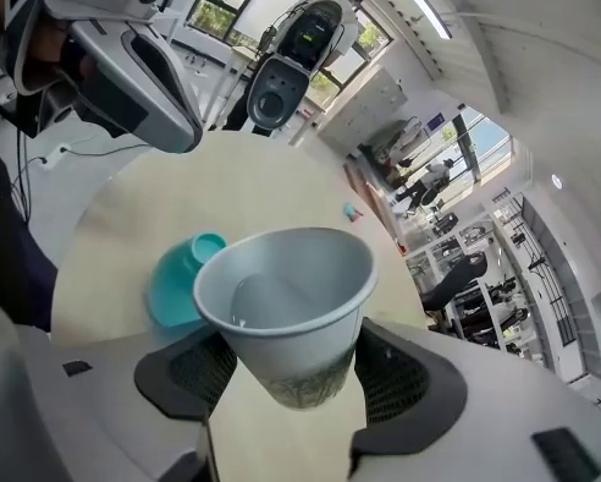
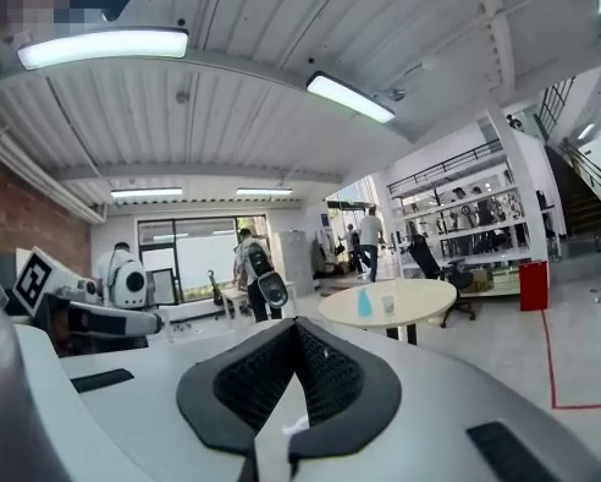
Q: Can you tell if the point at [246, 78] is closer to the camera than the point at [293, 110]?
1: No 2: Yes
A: 2
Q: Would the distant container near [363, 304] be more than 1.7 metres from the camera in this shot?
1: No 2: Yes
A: 1
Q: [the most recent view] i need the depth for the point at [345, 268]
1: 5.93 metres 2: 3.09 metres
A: 1
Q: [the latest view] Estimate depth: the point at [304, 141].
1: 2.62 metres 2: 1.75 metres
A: 1
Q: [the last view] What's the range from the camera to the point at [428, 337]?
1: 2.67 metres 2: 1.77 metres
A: 2
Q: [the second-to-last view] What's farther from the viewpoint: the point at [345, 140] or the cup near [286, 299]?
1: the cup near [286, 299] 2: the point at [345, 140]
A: 2
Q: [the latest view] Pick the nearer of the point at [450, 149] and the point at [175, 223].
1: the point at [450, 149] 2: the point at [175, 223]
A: 2
